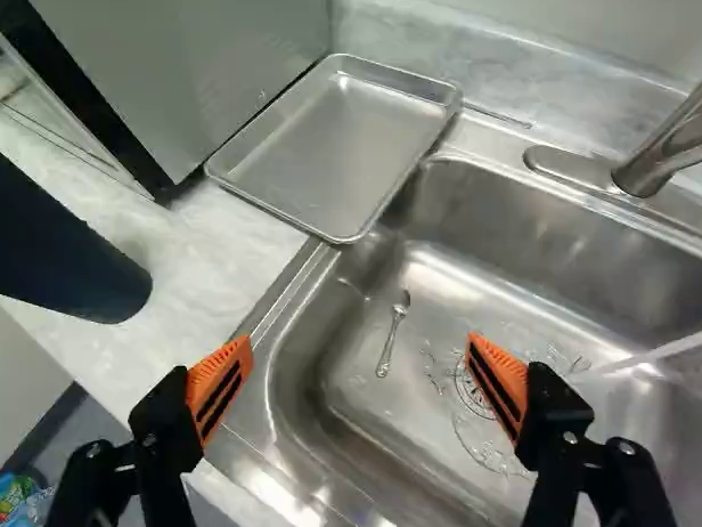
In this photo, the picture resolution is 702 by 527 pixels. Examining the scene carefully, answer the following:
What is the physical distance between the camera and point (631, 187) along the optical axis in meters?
0.321

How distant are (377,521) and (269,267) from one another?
0.260 meters

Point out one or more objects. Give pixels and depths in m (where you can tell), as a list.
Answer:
- round drain (472, 387)
- small metal spoon (392, 335): 0.479 m

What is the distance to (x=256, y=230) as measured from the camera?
0.341 metres

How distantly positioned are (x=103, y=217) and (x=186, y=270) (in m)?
0.150

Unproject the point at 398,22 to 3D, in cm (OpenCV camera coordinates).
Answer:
(7.0, -35.7, 42.0)

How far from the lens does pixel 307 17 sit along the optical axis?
39.8 cm

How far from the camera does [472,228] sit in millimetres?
452

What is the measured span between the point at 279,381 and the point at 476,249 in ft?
1.267

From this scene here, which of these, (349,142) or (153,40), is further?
(349,142)

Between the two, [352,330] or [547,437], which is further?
[352,330]

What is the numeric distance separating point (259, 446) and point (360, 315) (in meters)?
0.267

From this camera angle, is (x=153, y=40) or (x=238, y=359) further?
(x=153, y=40)

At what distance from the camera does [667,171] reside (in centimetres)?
29.1

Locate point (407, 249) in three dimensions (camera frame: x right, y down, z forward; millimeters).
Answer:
(105, -25, 511)

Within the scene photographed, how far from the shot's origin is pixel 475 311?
1.592 ft

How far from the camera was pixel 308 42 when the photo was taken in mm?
421

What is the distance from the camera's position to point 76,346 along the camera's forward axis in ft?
0.939
